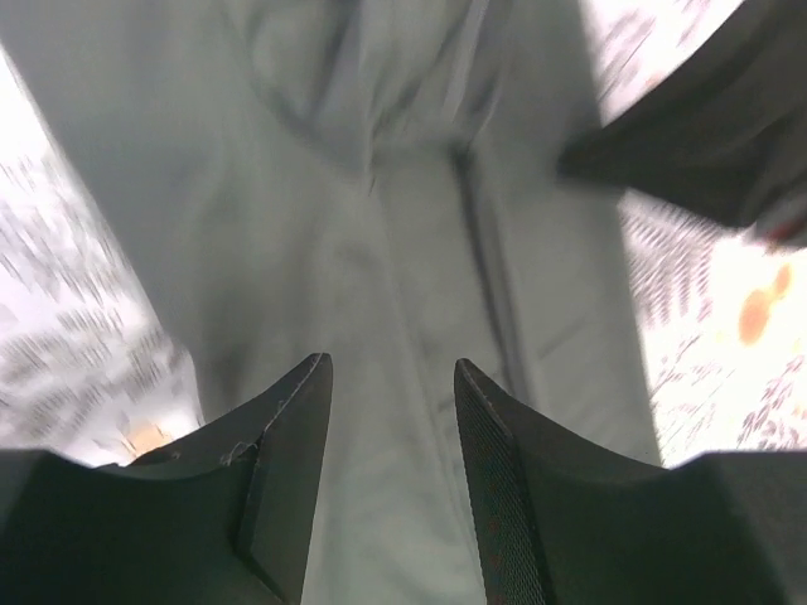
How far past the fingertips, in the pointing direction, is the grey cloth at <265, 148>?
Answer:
7.5 cm
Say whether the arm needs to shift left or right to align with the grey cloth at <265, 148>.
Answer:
left
